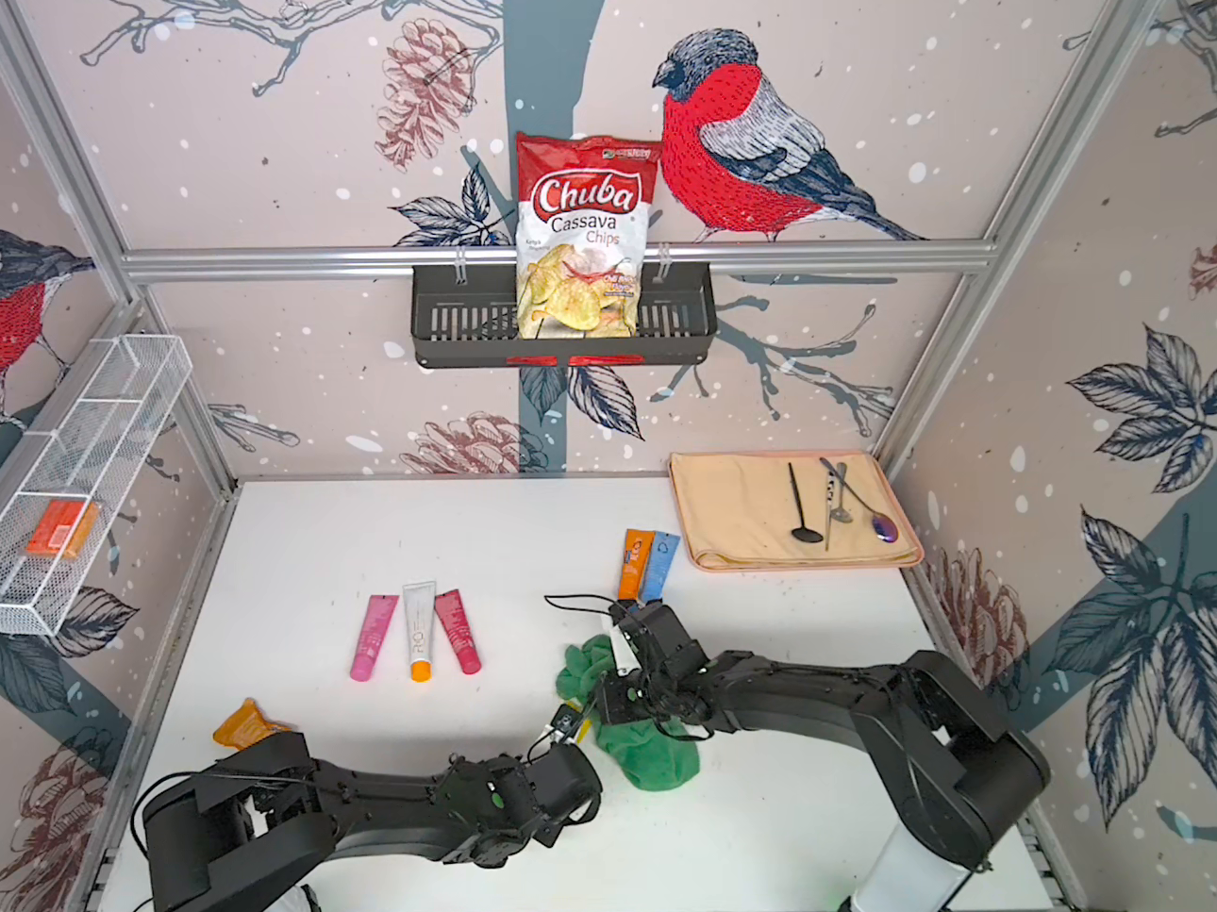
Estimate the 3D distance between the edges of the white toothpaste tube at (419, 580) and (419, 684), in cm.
16.9
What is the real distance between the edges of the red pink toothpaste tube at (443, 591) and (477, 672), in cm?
14.2
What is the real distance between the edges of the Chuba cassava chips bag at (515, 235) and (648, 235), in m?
0.170
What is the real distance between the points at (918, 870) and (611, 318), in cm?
67.3
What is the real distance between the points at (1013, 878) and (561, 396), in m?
0.899
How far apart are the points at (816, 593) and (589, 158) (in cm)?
71.6
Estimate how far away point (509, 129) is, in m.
0.863
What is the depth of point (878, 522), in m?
1.156
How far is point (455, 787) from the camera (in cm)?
60.1
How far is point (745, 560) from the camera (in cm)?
110.9
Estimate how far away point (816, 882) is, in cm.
81.4
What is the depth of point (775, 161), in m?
0.889
